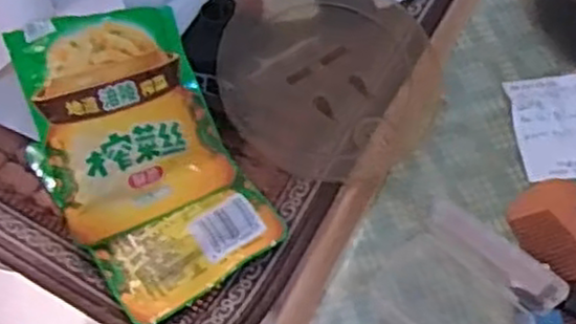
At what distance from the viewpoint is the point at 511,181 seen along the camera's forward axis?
0.501 m

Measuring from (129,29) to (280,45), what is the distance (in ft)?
0.357

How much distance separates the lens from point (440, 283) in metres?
0.469

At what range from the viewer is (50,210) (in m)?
0.479

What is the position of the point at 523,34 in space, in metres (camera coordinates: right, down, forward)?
(0.168, -0.092, 0.557)

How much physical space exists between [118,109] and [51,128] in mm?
41

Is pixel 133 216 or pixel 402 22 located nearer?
pixel 133 216

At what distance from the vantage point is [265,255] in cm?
46.0

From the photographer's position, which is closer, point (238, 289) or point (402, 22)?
point (238, 289)

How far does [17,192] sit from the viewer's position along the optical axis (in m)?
0.482

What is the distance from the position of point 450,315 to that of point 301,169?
126mm

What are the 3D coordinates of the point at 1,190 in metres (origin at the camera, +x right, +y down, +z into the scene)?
(-0.183, 0.018, 0.488)

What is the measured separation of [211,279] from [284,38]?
0.179 m

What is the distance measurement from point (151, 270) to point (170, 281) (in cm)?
1.3

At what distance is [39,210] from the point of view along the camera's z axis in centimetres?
47.9

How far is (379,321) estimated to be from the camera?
458mm

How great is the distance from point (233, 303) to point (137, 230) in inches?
2.86

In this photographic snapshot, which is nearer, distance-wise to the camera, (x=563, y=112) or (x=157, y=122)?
(x=157, y=122)

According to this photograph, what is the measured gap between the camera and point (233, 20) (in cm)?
52.1

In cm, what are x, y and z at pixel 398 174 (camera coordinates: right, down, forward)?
(7.2, 0.8, 50.8)

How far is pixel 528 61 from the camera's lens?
0.544 meters
